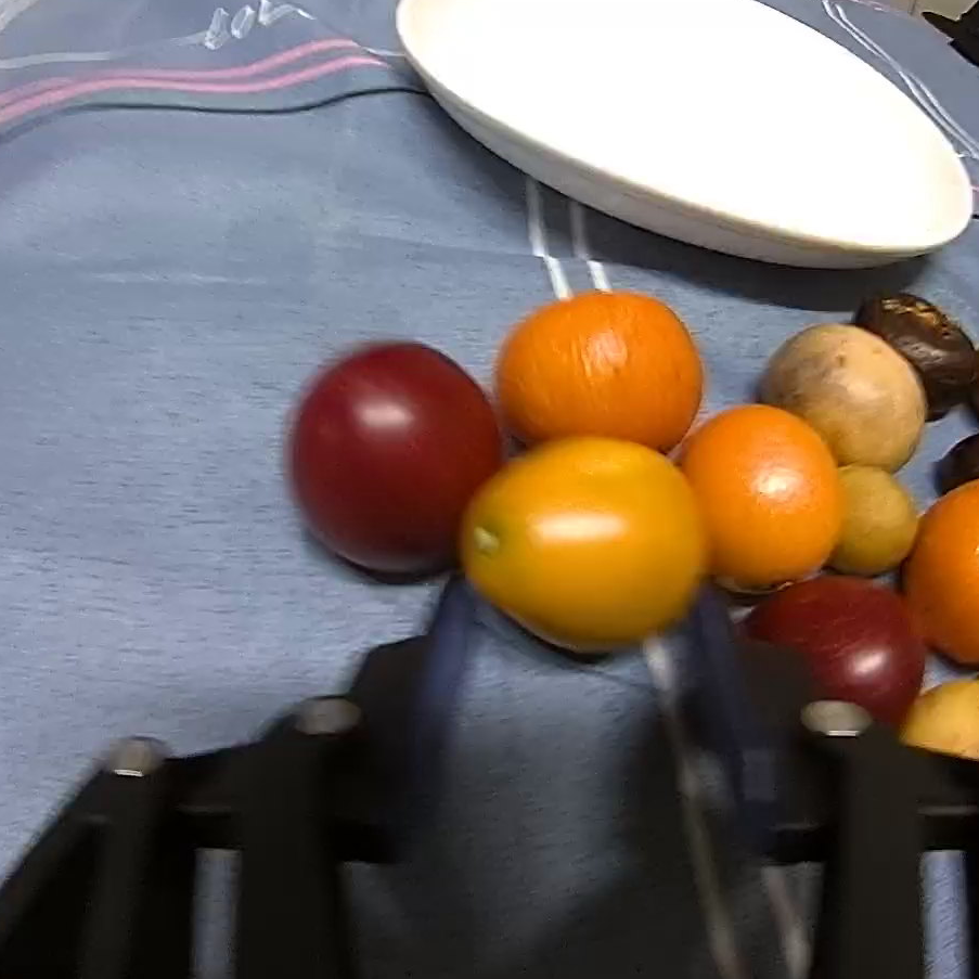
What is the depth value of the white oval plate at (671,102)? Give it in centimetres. Roughly 27.0 centimetres
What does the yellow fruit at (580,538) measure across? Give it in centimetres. Roughly 4.1 centimetres
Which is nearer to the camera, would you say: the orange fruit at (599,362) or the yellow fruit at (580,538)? The yellow fruit
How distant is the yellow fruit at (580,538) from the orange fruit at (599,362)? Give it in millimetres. Roughly 38 millimetres
